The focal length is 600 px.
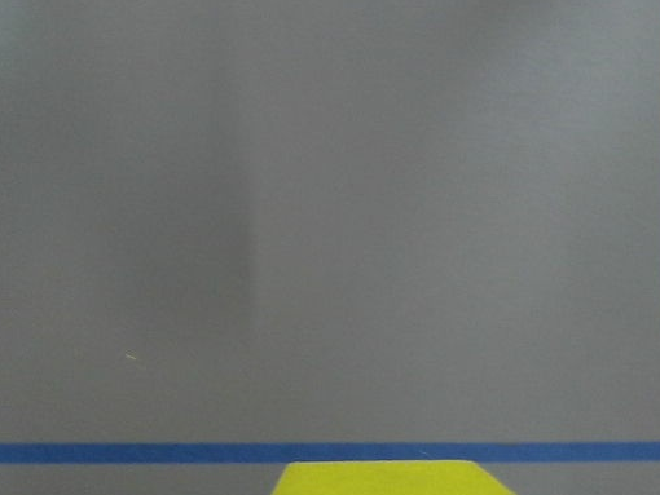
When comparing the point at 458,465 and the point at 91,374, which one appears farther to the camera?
the point at 91,374

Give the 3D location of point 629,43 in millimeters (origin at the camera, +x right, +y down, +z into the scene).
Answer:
(164, -112, 322)

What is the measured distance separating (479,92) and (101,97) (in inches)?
7.77

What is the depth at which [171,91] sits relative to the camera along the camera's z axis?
1.024ft

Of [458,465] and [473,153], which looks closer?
[458,465]

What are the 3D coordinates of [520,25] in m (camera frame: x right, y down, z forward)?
(0.103, -0.121, 0.321)

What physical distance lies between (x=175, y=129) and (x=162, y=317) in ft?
0.315

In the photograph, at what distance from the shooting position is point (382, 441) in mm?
299

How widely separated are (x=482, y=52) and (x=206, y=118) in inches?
5.93

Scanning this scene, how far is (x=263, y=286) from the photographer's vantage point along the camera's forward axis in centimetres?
30.4

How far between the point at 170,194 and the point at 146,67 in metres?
0.068

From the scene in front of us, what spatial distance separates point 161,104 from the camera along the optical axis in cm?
31.1

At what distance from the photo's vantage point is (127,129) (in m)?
0.309

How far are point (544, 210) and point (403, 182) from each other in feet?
0.248

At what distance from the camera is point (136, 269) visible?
0.994 feet

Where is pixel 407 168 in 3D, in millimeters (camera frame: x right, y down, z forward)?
(40, -41, 312)

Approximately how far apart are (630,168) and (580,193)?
3.1cm

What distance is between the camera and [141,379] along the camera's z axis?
0.298 metres

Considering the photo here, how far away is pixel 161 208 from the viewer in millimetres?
306

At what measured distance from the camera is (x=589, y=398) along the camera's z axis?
304 millimetres

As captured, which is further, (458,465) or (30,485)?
(30,485)
